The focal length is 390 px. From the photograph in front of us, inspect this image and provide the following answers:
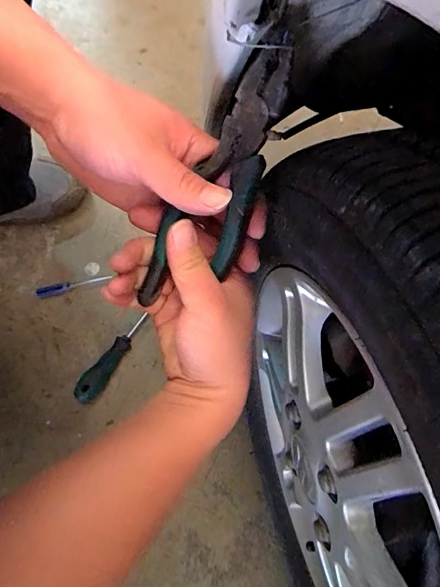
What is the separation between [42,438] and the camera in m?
0.571

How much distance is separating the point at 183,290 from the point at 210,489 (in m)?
0.432

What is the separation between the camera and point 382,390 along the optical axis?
0.206m

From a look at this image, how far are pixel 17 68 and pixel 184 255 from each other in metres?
0.153

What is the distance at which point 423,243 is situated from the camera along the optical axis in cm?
15.4

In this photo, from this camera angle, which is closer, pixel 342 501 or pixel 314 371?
pixel 342 501

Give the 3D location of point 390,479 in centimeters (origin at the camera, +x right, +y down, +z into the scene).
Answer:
(9.6, 10.5, 22.0)

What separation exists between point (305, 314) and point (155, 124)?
0.594 ft

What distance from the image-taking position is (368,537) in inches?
10.45

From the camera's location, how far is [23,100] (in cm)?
25.0

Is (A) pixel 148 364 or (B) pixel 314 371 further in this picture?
(A) pixel 148 364

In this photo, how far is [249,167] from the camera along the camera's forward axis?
0.255 meters

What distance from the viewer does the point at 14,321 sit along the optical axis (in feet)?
2.049

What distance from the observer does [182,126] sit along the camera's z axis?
0.849ft

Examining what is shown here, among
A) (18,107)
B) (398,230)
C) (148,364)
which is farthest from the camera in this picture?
(148,364)

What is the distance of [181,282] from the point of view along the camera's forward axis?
26.5 cm

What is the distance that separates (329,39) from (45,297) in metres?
0.544

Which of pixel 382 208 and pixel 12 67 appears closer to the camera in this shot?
pixel 382 208

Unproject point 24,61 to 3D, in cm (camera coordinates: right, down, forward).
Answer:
(-11.9, -14.1, 23.7)

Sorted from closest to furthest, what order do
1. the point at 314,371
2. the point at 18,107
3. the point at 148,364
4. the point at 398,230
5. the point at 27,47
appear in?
the point at 398,230
the point at 27,47
the point at 18,107
the point at 314,371
the point at 148,364

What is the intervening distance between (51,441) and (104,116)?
496mm

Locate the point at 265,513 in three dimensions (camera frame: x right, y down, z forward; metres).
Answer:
(0.067, 0.323, 0.572)

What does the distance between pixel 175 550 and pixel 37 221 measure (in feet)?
1.839
